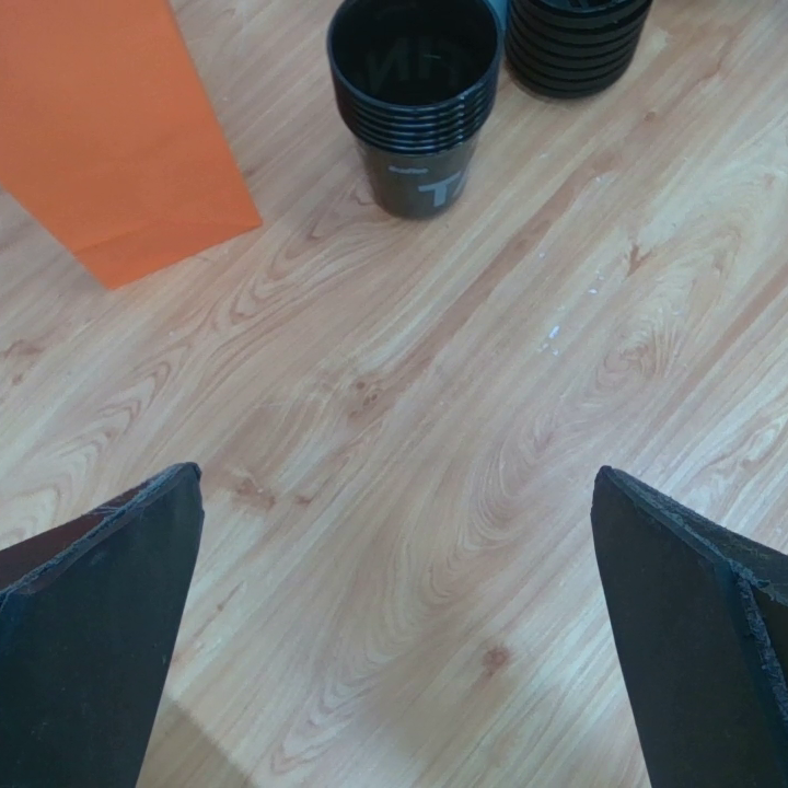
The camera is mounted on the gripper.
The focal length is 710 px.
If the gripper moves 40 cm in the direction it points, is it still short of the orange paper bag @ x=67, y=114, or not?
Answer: No.
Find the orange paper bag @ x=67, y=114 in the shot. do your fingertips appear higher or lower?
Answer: Lower.
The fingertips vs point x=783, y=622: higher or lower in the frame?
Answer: Higher.
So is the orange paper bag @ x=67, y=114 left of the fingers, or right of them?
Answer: Left.
